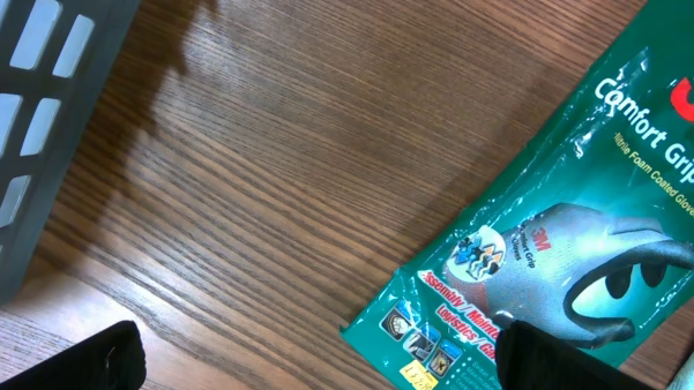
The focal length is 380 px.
(1) For alignment with the green glove pack at x=561, y=255, would you move the gripper left or right?
Solution: right
(2) Estimate how far from the lens the green glove pack at x=561, y=255 is. Answer in centimetres. Round it. Digits only.
Solution: 20
